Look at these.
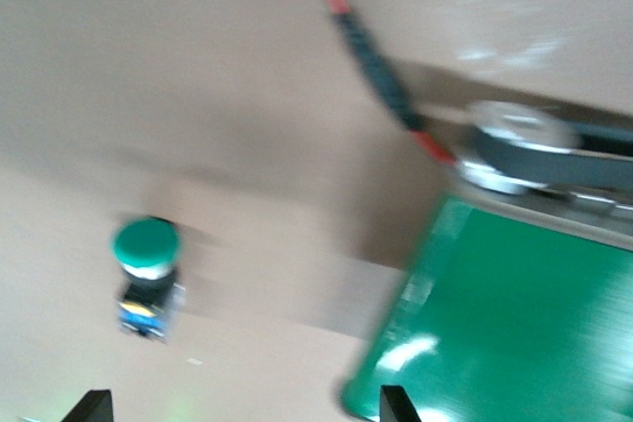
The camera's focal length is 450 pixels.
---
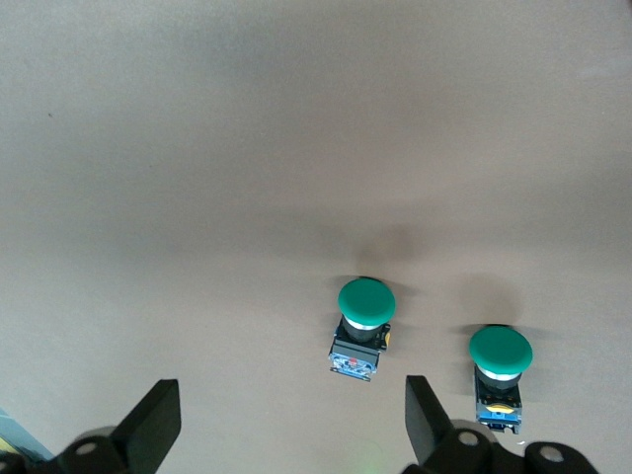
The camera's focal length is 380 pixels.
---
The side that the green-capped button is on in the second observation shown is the right.
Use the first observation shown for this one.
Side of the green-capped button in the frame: left.
